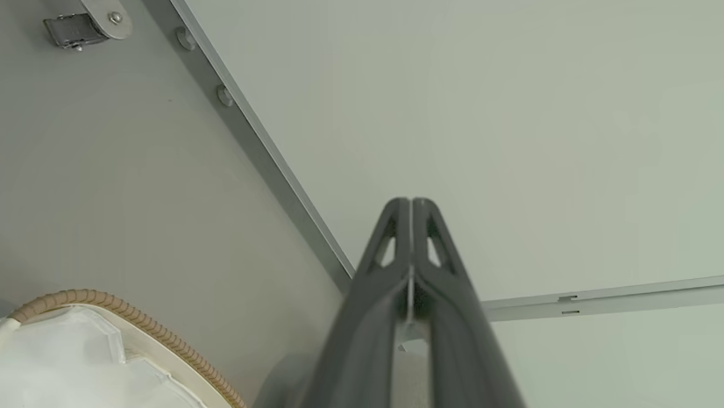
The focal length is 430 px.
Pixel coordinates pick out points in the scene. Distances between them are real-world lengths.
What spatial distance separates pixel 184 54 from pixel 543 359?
956 millimetres

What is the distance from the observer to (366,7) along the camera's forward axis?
0.539 m

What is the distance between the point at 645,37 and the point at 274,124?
0.537 m

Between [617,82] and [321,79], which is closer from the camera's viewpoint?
[617,82]

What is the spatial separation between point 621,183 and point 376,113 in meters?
0.393

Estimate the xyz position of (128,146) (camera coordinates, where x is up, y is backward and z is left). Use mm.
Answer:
(77, -576, 305)

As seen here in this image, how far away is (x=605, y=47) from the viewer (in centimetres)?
49.6

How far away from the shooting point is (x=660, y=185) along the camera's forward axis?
603 mm

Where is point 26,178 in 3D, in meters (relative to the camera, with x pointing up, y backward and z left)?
(0.027, -0.463, 0.351)

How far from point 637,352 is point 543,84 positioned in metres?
0.674

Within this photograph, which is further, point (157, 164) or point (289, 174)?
point (289, 174)

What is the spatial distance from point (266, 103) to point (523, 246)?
1.663 feet

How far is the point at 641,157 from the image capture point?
580 mm

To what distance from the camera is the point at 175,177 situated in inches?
24.97

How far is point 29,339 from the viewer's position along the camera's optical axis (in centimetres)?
35.7

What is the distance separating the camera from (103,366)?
414 millimetres

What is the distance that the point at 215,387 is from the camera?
0.460 metres

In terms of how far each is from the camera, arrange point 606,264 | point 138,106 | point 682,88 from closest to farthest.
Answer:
point 682,88, point 138,106, point 606,264

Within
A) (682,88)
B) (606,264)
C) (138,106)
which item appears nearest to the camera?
(682,88)

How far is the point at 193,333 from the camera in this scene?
616mm

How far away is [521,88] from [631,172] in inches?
8.66

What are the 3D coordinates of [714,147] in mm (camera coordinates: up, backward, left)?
(78, -540, -492)
